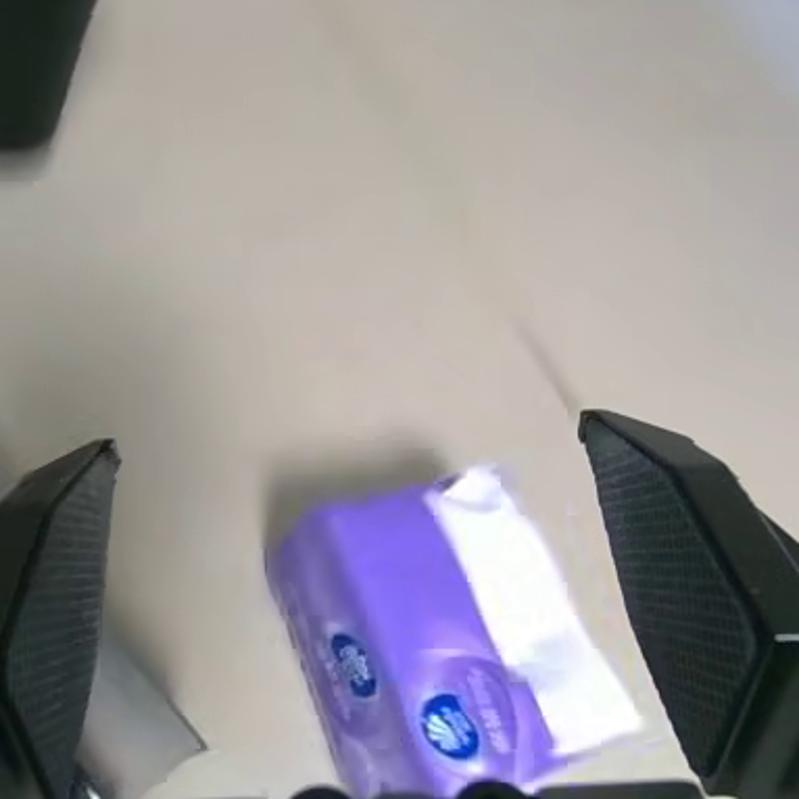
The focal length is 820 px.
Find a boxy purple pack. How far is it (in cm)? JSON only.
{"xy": [437, 645], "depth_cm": 29.1}
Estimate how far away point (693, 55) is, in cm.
76.1
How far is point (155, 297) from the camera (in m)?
0.399
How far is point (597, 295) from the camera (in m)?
0.531
